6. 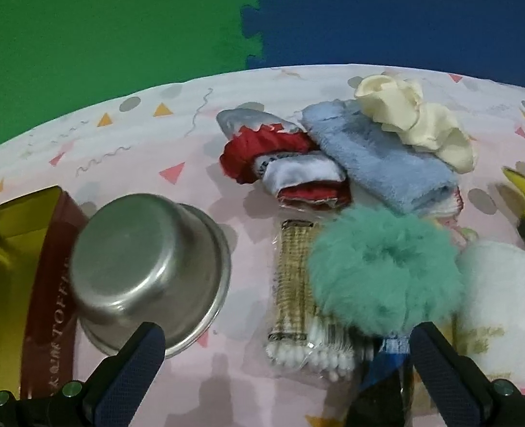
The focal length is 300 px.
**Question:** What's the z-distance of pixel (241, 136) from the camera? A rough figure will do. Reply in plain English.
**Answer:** 18 centimetres, roughly.

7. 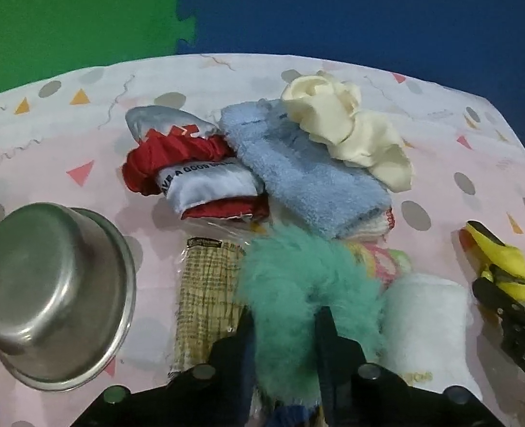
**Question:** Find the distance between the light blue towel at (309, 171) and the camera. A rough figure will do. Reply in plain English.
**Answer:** Around 17 centimetres.

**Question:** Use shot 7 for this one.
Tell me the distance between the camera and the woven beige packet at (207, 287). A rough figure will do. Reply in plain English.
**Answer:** I'd estimate 16 centimetres.

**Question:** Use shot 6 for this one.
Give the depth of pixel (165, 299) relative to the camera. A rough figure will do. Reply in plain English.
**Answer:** 16 centimetres.

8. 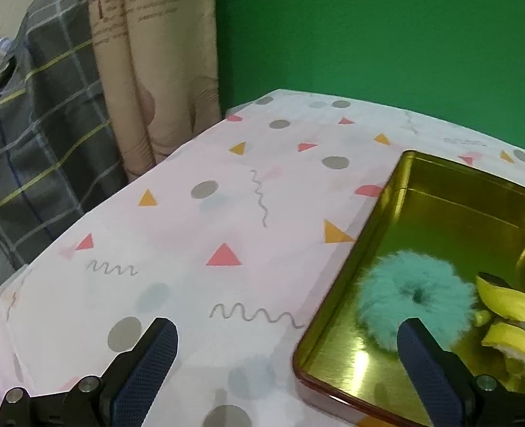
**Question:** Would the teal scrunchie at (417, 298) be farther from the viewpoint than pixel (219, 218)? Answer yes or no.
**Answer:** No.

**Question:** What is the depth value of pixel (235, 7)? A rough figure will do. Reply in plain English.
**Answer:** It's 52 centimetres away.

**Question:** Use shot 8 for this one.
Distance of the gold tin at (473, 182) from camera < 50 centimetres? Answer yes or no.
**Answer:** Yes.

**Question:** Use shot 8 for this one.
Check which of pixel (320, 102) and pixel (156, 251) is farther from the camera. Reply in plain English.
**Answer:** Looks like pixel (320, 102).

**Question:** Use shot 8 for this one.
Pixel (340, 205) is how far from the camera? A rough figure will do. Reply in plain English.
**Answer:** Close to 28 centimetres.

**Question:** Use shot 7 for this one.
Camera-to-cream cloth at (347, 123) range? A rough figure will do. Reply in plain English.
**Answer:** Somewhere near 16 centimetres.

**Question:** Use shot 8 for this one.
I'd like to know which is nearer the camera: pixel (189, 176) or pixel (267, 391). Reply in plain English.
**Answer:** Pixel (267, 391) is closer.

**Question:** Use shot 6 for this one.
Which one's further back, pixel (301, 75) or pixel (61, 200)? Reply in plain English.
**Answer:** Pixel (301, 75) is more distant.

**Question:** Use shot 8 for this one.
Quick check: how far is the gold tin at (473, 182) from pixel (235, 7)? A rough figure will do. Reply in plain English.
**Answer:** roughly 56 centimetres

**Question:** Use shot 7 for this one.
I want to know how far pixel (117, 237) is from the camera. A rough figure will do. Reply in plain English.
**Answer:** Looks like 18 centimetres.

